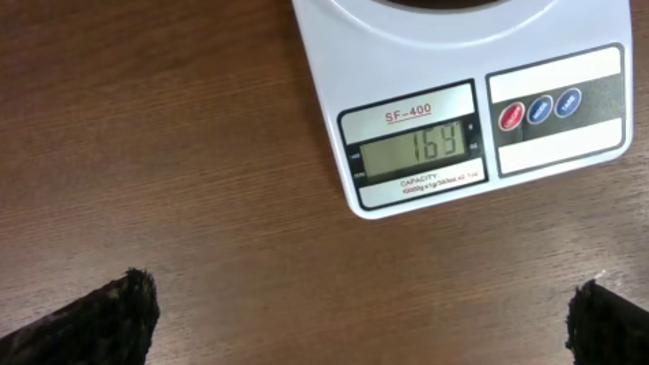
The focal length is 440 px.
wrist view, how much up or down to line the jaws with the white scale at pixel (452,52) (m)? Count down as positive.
-0.021
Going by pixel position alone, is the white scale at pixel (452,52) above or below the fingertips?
above
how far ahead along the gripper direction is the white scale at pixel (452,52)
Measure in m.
0.135
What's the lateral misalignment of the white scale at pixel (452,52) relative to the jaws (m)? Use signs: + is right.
0.038
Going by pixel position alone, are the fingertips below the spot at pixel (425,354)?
no
